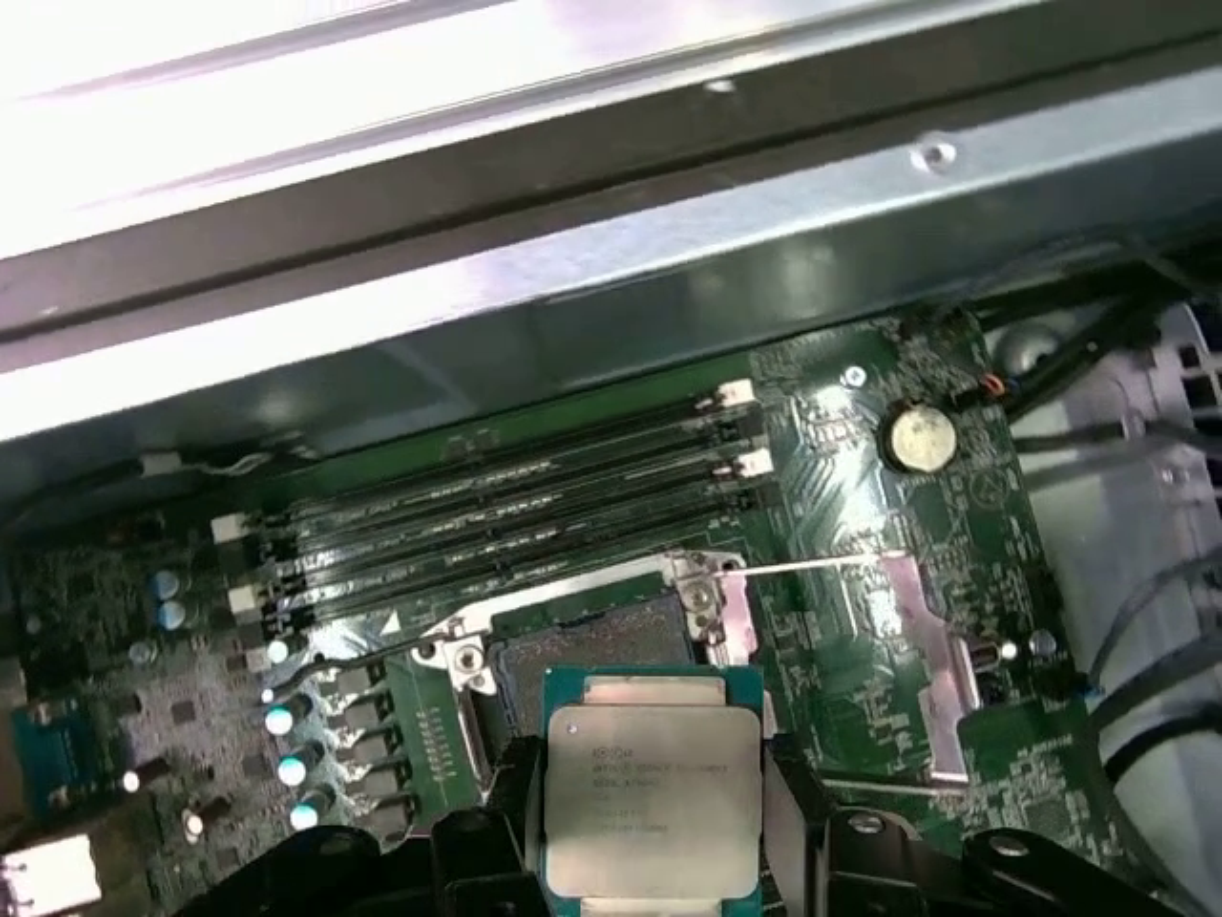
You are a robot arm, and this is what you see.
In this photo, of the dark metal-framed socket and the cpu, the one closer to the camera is the cpu.
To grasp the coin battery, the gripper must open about 23mm.
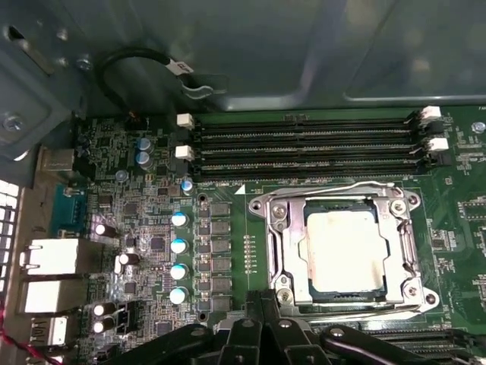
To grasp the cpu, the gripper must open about 44mm.
